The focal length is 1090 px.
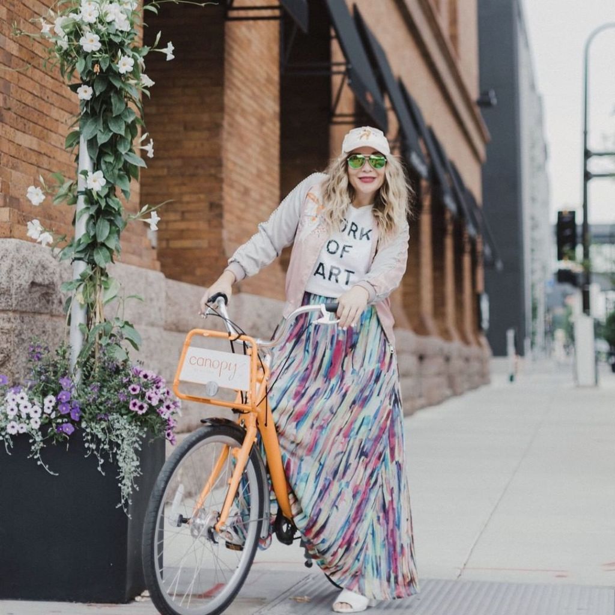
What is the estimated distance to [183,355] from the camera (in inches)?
156

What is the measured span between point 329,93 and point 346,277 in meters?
8.44

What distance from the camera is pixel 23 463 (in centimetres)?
444

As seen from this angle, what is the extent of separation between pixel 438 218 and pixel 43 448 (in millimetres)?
18405

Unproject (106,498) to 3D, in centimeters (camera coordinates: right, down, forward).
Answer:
(-81, 78, 440)

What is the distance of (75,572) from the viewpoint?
4.42 m

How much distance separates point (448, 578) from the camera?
5.27 meters

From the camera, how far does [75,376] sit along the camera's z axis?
15.4 feet

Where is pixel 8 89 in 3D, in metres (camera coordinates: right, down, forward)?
(-1.48, -1.08, 5.37)

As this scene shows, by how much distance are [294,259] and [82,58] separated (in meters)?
1.26

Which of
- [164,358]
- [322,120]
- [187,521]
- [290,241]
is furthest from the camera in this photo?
[322,120]

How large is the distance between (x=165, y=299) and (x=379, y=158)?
10.3 ft

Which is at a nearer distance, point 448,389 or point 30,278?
point 30,278

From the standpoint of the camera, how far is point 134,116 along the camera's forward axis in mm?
4742

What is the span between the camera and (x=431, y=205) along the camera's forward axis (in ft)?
71.8

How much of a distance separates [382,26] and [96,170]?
11.7 m

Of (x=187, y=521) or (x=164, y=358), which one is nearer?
(x=187, y=521)

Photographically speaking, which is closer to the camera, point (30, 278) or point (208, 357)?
point (208, 357)

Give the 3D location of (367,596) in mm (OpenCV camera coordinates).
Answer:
(243, 1178, 4422)

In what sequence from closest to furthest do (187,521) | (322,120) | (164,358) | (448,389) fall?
(187,521)
(164,358)
(322,120)
(448,389)

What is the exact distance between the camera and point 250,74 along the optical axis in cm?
969

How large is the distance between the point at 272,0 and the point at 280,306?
2.72m

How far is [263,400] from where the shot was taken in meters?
4.27
